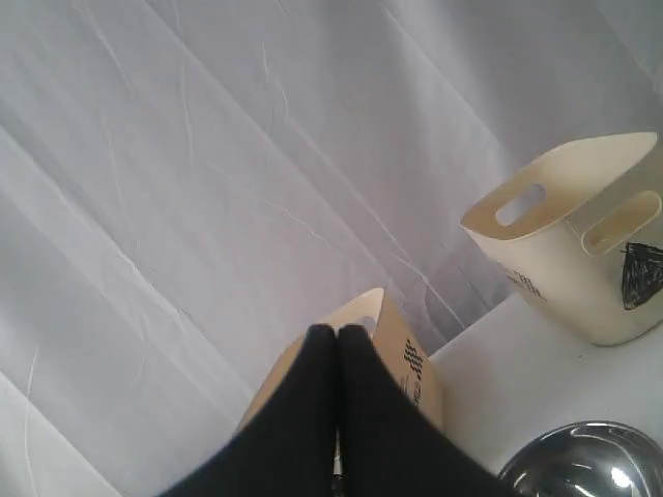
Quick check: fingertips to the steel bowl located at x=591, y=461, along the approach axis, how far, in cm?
15.7 centimeters
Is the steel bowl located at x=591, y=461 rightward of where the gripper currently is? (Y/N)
Y
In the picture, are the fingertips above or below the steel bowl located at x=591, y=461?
above
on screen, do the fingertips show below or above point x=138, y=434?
above
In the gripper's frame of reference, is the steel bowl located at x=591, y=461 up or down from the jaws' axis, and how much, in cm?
18.7 centimeters down
